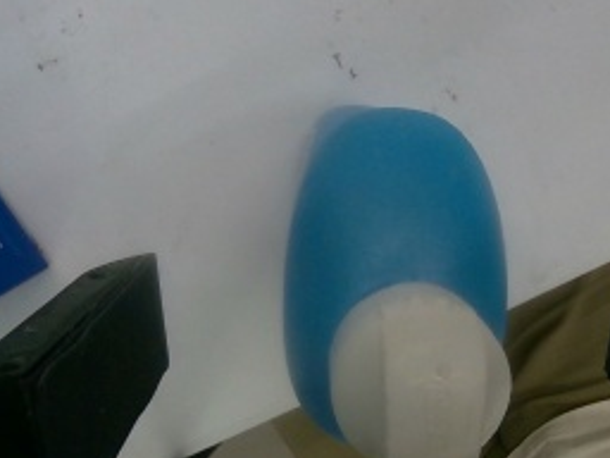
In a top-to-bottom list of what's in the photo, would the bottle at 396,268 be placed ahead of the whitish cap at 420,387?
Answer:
yes
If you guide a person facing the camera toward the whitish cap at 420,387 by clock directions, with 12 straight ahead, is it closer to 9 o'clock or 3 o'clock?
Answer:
9 o'clock
